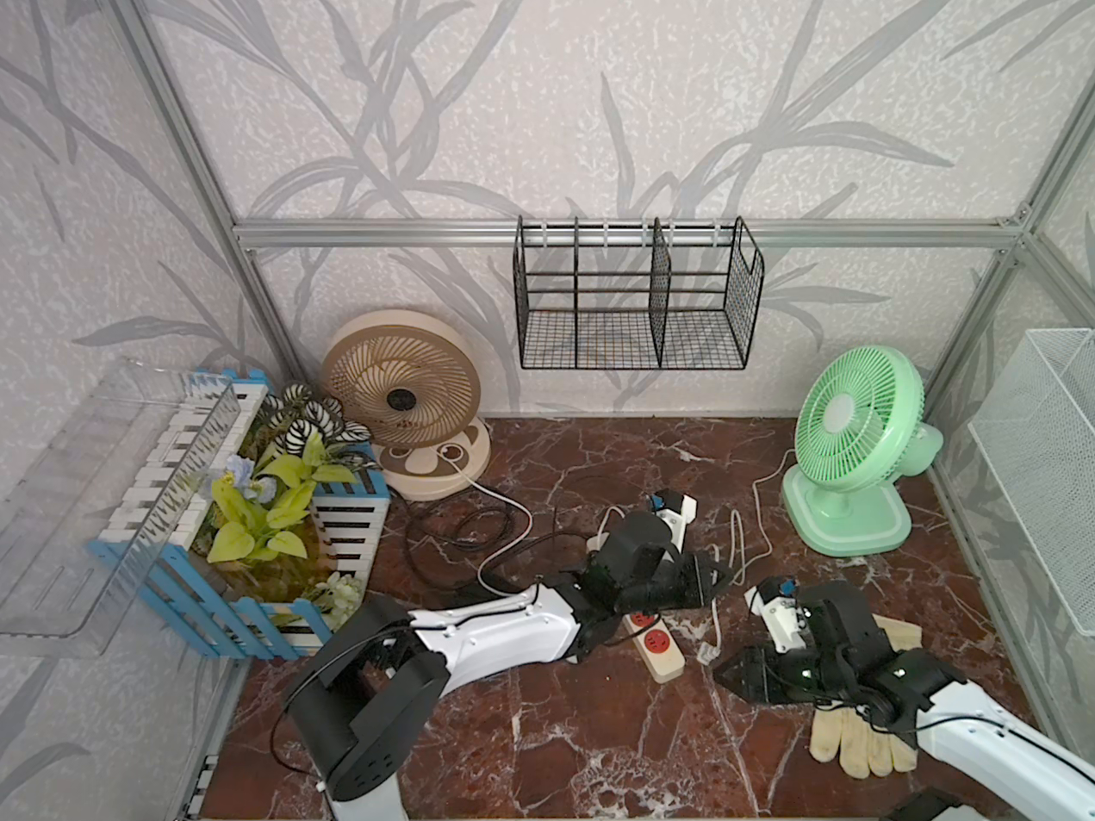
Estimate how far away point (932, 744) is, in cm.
56.4
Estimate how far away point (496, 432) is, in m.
1.218
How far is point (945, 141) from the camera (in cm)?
88.8
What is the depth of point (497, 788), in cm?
81.0
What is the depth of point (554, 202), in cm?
95.0
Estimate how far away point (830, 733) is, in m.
0.851
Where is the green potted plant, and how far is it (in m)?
(274, 544), 0.751 m
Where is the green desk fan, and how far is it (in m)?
(864, 426), 0.857 m
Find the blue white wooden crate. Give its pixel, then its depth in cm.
(241, 529), 75.6 cm
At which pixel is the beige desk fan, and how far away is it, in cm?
(407, 382), 93.8 cm
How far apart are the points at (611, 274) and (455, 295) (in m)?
0.267
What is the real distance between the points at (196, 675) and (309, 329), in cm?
58.4
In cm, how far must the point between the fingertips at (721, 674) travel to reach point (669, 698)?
10.5
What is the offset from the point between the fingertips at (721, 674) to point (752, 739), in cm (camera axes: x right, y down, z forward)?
4.9, 9.8, 3.5
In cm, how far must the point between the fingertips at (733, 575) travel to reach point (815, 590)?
14.1
